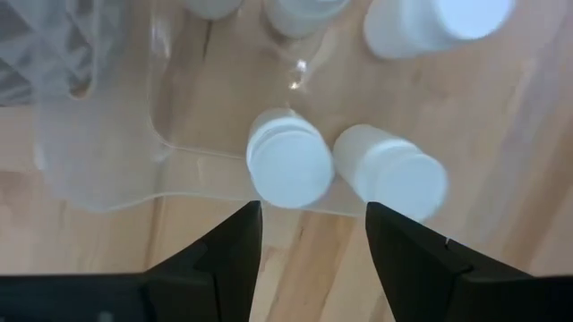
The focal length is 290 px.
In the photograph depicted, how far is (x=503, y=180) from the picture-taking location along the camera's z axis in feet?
0.779

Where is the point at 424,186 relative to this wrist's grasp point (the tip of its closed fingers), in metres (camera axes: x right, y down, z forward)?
(0.055, -0.008, 0.029)

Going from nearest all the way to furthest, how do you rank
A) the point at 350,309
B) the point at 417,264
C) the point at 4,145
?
the point at 417,264 < the point at 4,145 < the point at 350,309

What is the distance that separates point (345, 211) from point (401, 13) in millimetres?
147

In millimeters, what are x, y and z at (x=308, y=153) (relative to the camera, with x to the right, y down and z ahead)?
(9, -5, 132)

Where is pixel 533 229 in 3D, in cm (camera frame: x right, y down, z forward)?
(21.5, 5.8, 25.3)

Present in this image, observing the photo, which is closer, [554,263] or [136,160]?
[136,160]

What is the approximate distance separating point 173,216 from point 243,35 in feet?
0.453

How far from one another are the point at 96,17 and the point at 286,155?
0.352 ft

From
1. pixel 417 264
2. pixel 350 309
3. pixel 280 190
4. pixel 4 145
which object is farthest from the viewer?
pixel 350 309

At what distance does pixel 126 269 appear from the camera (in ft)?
0.729

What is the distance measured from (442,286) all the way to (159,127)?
18.7cm

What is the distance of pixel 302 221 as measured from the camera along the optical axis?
0.762 feet

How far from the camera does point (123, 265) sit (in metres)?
0.221

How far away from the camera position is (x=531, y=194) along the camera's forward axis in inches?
9.59

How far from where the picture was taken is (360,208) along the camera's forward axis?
0.233 m

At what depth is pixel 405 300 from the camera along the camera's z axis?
7.8 centimetres

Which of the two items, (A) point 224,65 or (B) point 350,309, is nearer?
(A) point 224,65

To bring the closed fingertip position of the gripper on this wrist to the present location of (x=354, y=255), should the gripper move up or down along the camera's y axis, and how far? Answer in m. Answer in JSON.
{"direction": "down", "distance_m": 0.058}

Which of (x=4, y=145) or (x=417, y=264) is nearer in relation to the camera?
(x=417, y=264)

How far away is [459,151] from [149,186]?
235 millimetres

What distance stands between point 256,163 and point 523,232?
0.853ft

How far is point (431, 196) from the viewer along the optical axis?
0.139 metres

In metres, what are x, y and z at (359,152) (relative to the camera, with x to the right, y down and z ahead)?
(0.039, -0.006, 0.160)

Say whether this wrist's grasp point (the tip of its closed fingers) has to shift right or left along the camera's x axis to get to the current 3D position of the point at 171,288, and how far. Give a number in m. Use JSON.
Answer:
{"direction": "left", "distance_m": 0.026}

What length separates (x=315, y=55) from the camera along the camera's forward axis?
0.640 ft

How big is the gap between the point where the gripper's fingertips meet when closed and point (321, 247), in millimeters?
141
